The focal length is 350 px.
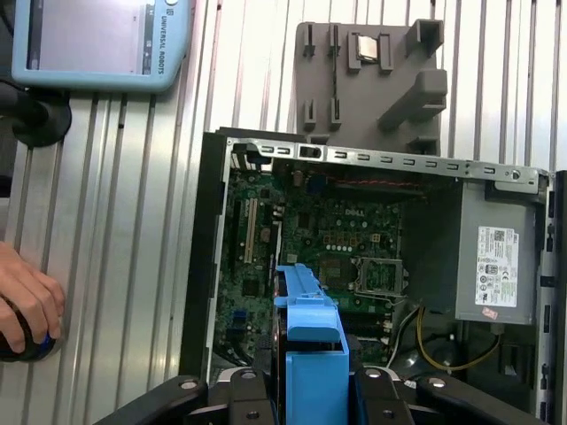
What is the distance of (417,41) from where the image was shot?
47.9 cm

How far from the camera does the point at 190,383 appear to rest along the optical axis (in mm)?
108

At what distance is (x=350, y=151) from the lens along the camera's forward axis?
32.9 cm

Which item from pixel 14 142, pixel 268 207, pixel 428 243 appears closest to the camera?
pixel 428 243

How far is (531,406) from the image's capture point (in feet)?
1.132

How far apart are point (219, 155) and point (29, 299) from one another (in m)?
0.300

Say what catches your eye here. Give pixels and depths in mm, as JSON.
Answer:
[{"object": "pendant screen", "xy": [97, 39], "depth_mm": 468}, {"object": "grey power supply", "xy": [491, 257], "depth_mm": 346}]

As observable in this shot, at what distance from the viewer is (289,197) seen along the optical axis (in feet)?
1.576

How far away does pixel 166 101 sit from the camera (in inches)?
19.70

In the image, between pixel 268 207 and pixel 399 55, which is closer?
pixel 268 207

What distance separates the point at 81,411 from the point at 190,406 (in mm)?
483

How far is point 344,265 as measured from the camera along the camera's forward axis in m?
0.477

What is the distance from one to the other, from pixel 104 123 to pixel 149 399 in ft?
1.593

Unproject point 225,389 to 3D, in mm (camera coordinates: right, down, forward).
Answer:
(-18, 56, 113)

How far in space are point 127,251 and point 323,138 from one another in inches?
12.17

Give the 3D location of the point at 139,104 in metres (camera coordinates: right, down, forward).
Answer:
(-0.202, -0.160, 0.498)

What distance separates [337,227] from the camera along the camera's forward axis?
1.578 feet

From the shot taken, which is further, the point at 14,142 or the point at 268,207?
the point at 14,142
